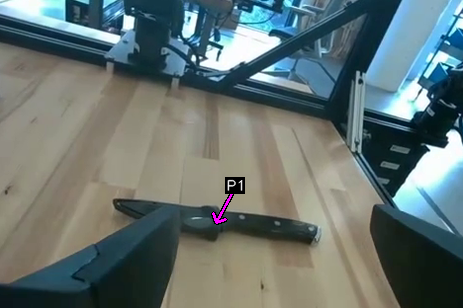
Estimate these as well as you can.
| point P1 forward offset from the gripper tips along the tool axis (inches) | 6 |
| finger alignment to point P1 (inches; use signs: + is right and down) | -2, 4 |
